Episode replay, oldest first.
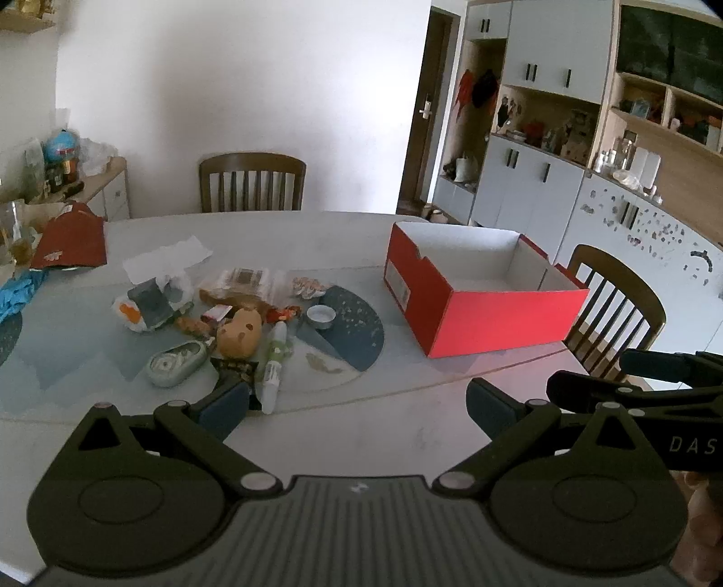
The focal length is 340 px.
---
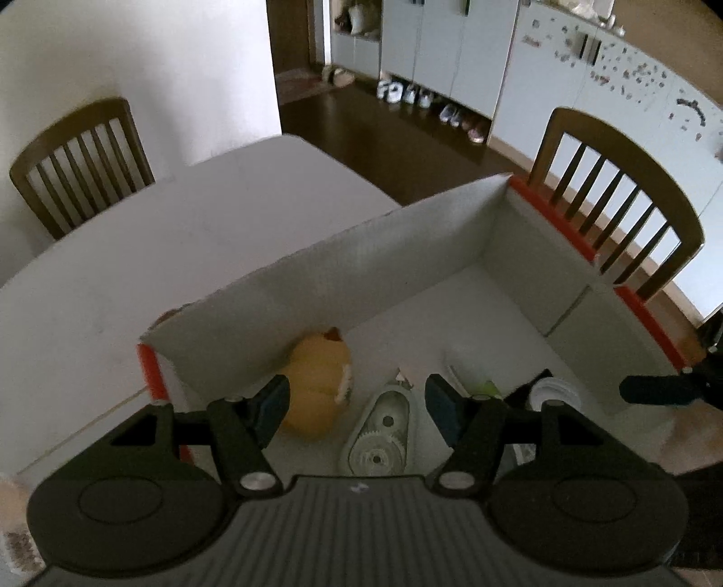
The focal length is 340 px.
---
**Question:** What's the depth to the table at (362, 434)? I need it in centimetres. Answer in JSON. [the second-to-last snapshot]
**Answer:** {"answer_cm": 33.6}

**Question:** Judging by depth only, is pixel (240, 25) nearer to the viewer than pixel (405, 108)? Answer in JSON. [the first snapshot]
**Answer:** {"answer": true}

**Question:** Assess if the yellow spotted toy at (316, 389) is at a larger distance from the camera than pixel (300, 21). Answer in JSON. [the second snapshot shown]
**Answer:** {"answer": false}

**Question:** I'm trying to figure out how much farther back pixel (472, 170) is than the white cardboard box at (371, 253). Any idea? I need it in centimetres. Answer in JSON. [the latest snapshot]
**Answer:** {"answer_cm": 148.7}

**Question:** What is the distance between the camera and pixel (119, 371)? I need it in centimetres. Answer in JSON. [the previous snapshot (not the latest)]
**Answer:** {"answer_cm": 34.0}

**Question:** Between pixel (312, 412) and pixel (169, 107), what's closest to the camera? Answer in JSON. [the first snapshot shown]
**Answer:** {"answer": "pixel (312, 412)"}

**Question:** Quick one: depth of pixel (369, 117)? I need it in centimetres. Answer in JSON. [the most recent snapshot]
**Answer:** {"answer_cm": 200.0}

